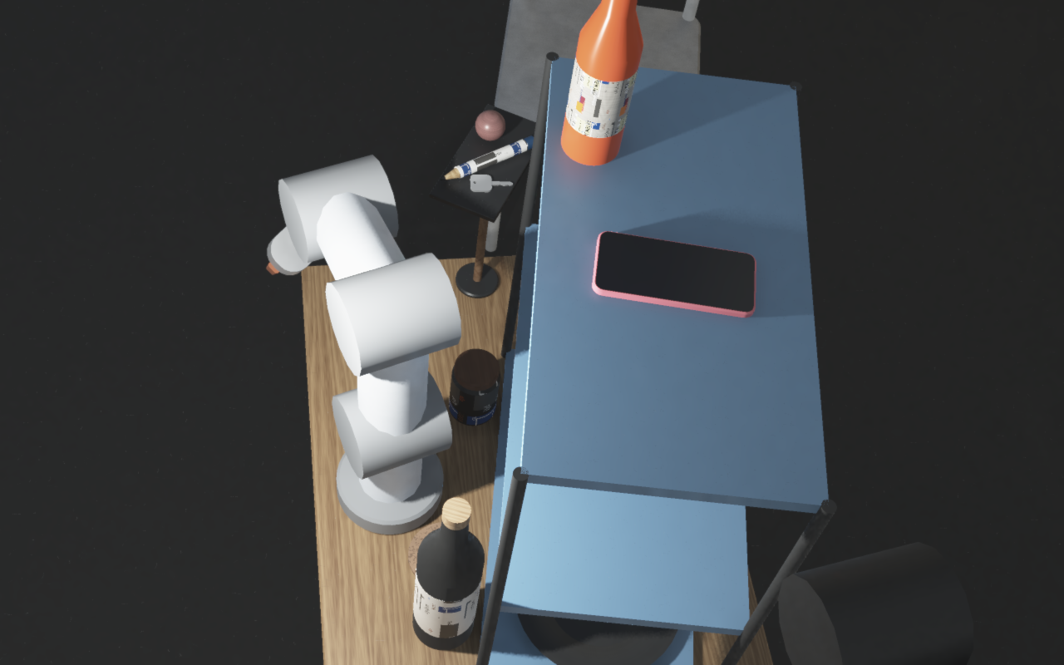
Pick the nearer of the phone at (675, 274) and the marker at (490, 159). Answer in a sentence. In the depth comparison of the phone at (675, 274) and the marker at (490, 159), the closer one is the phone.
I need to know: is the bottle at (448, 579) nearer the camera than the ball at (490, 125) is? yes
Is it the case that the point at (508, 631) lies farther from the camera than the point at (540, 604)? yes
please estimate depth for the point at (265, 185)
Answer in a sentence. Measured from the camera, the point at (265, 185) is 3.1 m away.
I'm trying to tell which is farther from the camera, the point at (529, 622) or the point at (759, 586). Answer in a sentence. Between the point at (759, 586) and the point at (529, 622), the one that lies farther from the camera is the point at (759, 586).
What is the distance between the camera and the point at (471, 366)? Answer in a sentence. The point at (471, 366) lies at roughly 1.7 m from the camera.
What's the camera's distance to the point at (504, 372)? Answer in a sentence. The camera is separated from the point at (504, 372) by 1.8 m.
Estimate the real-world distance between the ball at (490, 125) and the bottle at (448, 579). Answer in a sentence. Going straight from the ball at (490, 125) to the bottle at (448, 579) covers 0.6 m.
